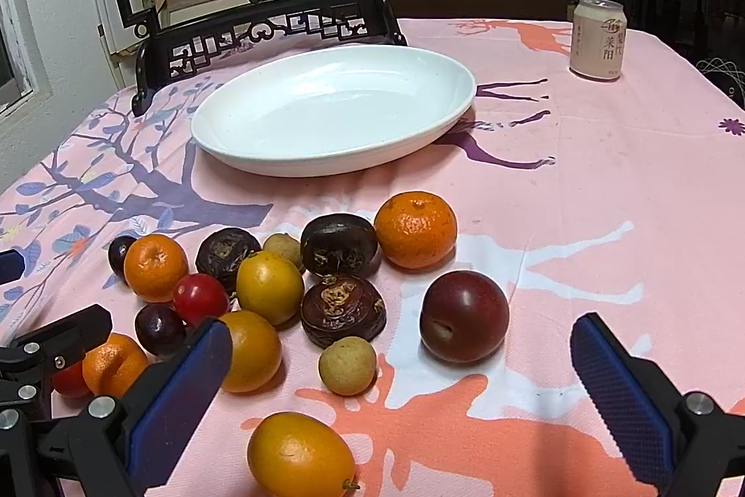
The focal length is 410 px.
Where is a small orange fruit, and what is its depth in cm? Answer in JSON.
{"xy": [414, 225], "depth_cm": 20.7}
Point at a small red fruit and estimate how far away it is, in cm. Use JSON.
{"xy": [201, 297], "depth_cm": 17.9}
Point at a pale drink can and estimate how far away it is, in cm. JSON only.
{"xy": [598, 34], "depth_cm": 38.5}
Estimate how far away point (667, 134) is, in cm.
31.1
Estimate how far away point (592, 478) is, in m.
0.120
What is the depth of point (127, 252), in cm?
20.1
